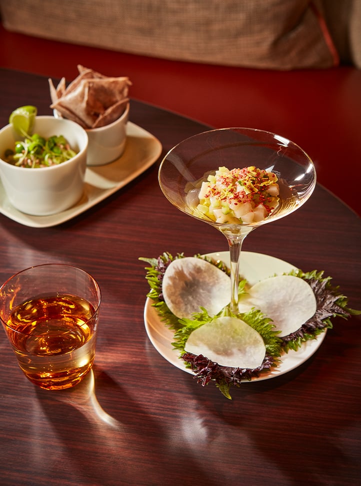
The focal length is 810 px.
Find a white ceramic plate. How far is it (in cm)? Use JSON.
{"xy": [253, 275], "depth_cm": 73.1}
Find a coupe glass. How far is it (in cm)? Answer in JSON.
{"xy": [230, 158], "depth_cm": 70.1}
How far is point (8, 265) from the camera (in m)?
0.761
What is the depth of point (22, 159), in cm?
81.8
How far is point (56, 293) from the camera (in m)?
0.670
